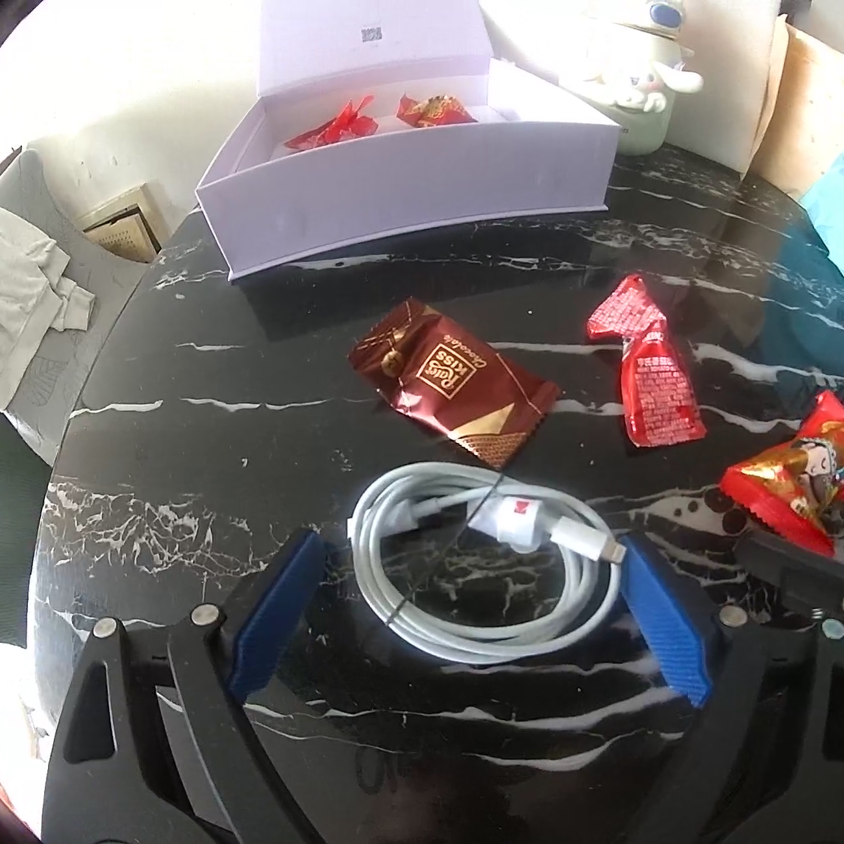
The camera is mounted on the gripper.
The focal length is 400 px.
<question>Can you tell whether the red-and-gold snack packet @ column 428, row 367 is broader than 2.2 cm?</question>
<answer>Yes.</answer>
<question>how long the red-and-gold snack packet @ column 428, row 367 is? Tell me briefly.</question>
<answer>Around 7 cm long.</answer>
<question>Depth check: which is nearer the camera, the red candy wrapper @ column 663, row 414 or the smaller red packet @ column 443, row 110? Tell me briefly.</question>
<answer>Closer: the red candy wrapper</answer>
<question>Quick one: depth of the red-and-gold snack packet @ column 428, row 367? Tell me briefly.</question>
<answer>That's 14 cm.</answer>
